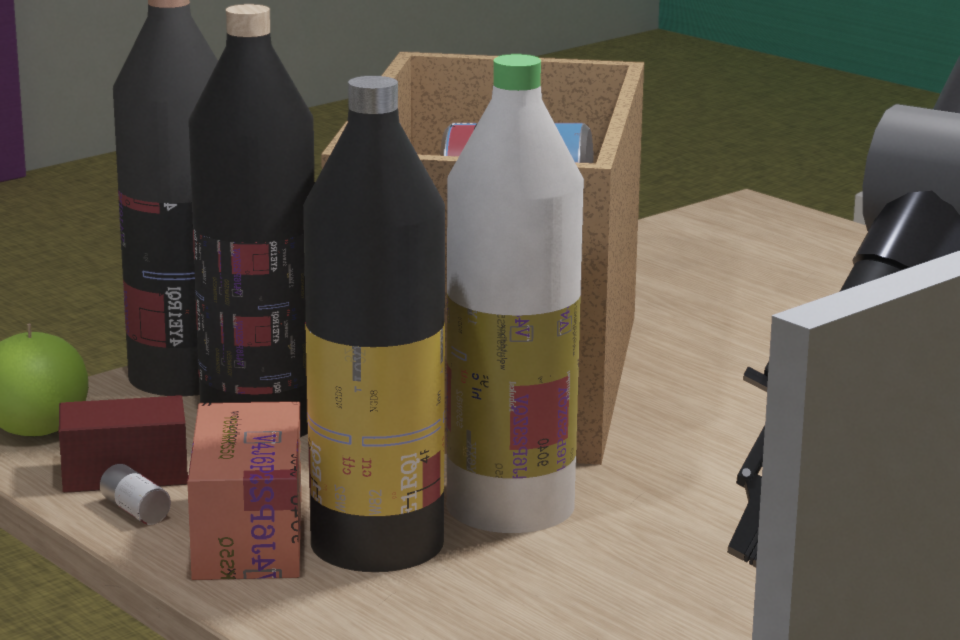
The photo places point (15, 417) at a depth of 1.53 m.
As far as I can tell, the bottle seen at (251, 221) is 1.49 m from the camera.
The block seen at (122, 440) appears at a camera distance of 1.47 m.
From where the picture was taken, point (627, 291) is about 1.69 m away.
